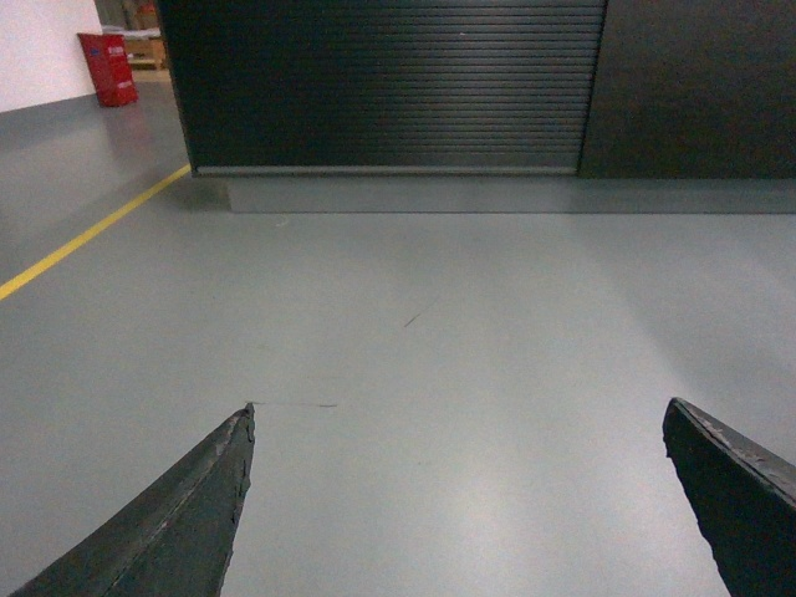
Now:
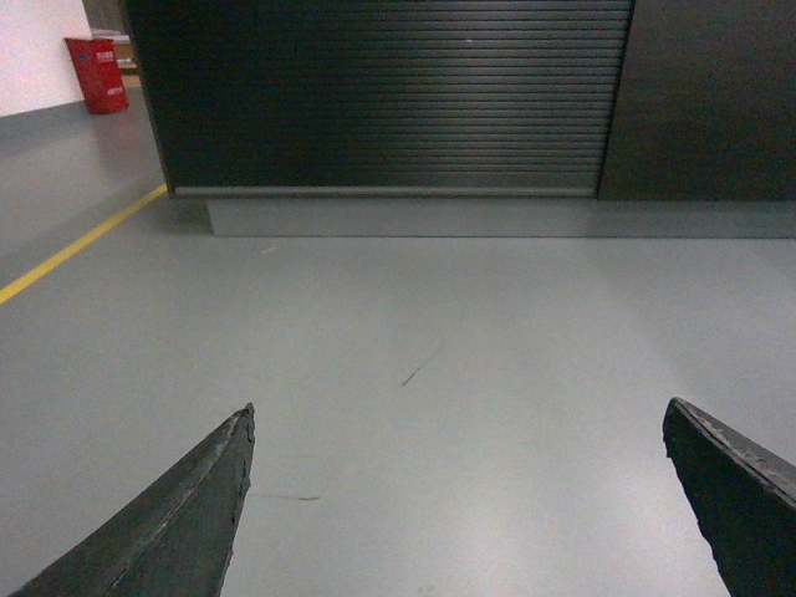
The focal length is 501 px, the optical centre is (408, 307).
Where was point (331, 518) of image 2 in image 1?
[345, 446]
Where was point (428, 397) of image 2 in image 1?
[428, 352]
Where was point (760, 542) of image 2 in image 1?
on the gripper
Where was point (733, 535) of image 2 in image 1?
on the gripper
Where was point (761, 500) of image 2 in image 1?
on the gripper
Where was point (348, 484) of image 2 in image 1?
[359, 420]
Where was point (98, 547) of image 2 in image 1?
on the gripper
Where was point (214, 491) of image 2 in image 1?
on the gripper
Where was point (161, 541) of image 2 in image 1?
on the gripper
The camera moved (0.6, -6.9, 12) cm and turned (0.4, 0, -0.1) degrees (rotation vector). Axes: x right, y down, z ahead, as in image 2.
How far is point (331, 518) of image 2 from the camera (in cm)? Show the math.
In image 1: (345, 446)
Lens distortion: small
Without the rotation = (345, 446) rotated by (-0.4, 0, 0.1) degrees = (345, 450)
Disparity in y = 450 - 518 = -68 px
Pixels from centre = 450 - 307 = 143 px
Depth = (focal length × move down - pixels from centre × move ahead) / disparity = (501 × (-6.9) - 143 × 12) / (-68) = (-3456.9 - 1716) / (-68) = -5172.9 / (-68) = 76.1 cm
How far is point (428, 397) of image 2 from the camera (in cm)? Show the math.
In image 1: (428, 352)
Lens distortion: small
Without the rotation = (428, 352) rotated by (-0.4, 0, 0.1) degrees = (428, 356)
Disparity in y = 356 - 397 = -41 px
Pixels from centre = 356 - 307 = 49 px
Depth = (focal length × move down - pixels from centre × move ahead) / disparity = (501 × (-6.9) - 49 × 12) / (-41) = (-3456.9 - 588) / (-41) = -4044.9 / (-41) = 98.7 cm
